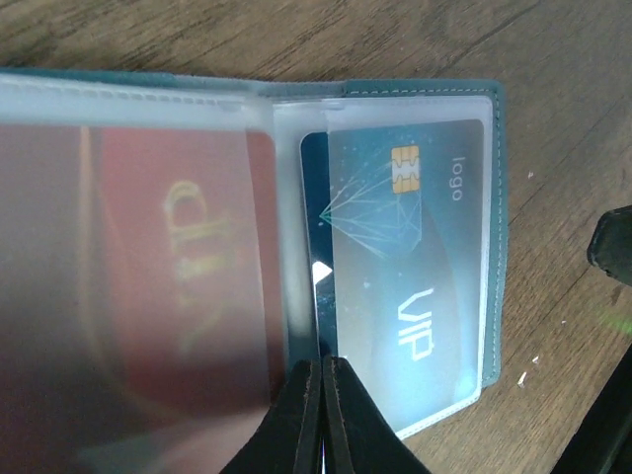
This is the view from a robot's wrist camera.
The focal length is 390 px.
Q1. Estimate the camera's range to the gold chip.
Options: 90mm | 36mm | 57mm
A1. 90mm

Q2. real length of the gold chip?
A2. 11mm.

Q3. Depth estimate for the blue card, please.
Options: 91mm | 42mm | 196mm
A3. 91mm

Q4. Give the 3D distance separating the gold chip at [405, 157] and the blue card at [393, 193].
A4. 9mm.

